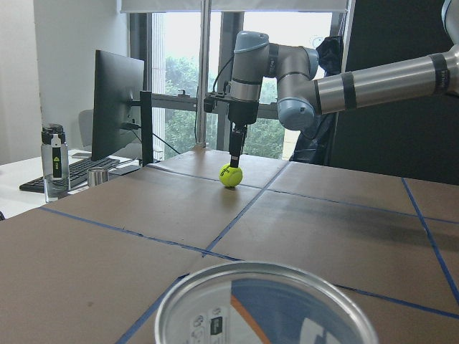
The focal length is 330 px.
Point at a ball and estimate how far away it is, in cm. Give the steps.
Pixel: (230, 175)
Edges: (219, 171), (241, 180)
Apparent span = √((241 - 219)² + (180 - 171)²) = 24 px
Real span ≈ 6.4 cm
Distance from the camera = focal length × real span / apparent span = 330 × 6.4 / 24 = 88.0 cm
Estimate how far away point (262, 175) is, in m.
1.092
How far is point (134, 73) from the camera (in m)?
1.219
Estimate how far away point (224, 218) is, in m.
0.736
